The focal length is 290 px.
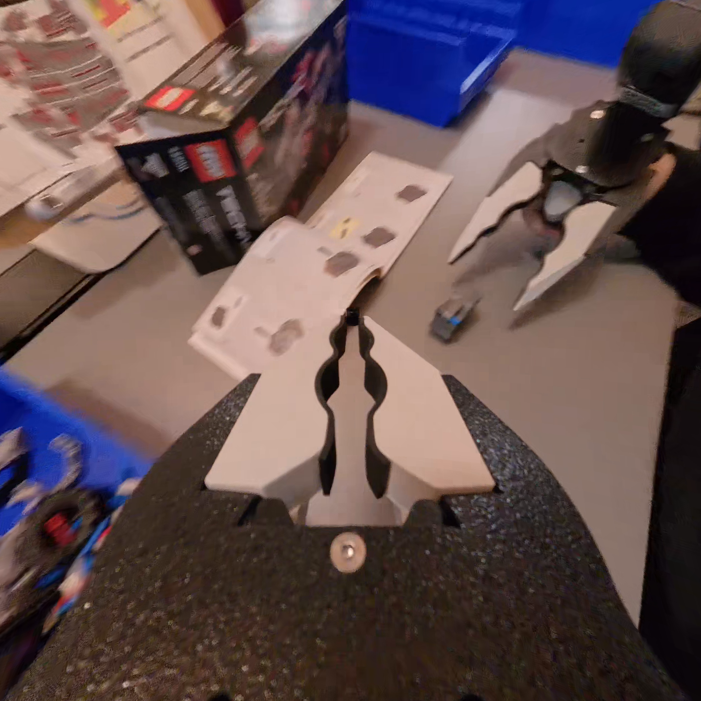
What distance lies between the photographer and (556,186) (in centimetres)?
26.5

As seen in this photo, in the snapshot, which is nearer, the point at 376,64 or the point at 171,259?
the point at 171,259

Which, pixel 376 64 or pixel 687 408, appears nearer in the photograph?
pixel 687 408

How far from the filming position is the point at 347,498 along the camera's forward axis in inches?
9.46

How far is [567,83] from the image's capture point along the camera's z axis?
50.5cm

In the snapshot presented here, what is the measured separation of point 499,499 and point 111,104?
16.29 inches

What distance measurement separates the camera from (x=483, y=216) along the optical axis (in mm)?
269

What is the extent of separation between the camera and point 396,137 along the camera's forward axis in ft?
1.471

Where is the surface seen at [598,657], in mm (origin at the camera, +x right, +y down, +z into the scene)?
(34, 41, 40)

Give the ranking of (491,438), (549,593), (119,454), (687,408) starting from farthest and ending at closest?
(687,408) → (119,454) → (491,438) → (549,593)

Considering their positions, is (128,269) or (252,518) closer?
(252,518)

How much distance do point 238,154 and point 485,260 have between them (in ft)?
0.902

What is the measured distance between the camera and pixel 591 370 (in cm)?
28.1

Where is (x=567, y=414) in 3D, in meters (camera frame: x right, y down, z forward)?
(0.195, 0.058, 0.264)

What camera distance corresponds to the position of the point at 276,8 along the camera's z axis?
31.9 cm

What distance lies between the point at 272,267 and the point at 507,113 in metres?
0.468

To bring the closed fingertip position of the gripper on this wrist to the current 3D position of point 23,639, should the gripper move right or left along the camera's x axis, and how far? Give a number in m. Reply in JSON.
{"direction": "left", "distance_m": 0.205}

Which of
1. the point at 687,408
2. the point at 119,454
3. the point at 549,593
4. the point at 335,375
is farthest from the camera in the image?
the point at 687,408

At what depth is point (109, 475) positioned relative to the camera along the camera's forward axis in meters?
0.251

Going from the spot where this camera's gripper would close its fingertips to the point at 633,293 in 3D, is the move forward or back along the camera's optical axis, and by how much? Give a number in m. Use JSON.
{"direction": "forward", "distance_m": 0.164}

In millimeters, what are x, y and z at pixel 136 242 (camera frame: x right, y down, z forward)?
(-266, -134, 366)

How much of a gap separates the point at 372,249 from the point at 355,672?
1.161ft

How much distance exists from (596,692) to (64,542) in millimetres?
322

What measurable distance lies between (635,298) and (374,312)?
28.0 cm

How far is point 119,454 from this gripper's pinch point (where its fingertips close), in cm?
16.1

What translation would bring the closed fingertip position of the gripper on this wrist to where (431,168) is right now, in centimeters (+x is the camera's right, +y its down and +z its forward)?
(11.4, -24.2, 26.2)

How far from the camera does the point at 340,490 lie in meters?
0.243
